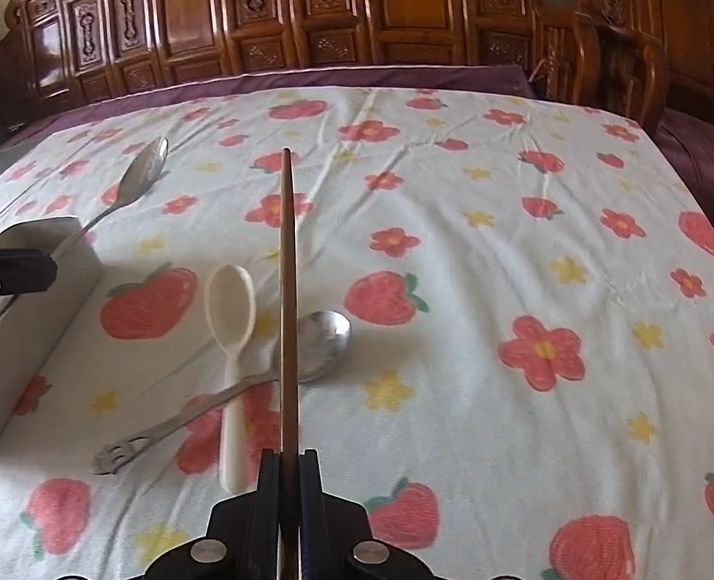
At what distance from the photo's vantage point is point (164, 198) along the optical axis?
0.425 m

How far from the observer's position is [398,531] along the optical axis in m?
0.178

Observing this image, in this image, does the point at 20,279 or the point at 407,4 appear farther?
the point at 407,4

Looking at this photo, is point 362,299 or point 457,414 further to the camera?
point 362,299

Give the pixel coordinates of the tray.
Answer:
(1, 388)

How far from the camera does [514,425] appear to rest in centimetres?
21.5

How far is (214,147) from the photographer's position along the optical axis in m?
0.510

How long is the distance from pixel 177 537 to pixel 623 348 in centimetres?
28.0

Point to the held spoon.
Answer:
(139, 178)

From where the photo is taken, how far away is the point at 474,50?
1081 mm

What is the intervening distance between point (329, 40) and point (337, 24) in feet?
0.188

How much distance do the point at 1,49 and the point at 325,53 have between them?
60.67 inches

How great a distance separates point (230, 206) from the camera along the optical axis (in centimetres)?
39.6

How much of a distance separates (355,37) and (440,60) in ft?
0.800

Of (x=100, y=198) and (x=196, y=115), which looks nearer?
(x=100, y=198)

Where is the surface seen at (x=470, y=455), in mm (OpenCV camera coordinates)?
(58, 79, 204)

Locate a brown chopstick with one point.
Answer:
(288, 300)

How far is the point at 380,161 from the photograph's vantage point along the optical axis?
43.6 cm

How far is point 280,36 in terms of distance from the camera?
117.8cm

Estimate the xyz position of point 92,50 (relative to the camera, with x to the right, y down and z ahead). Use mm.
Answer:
(-932, -957, 1293)
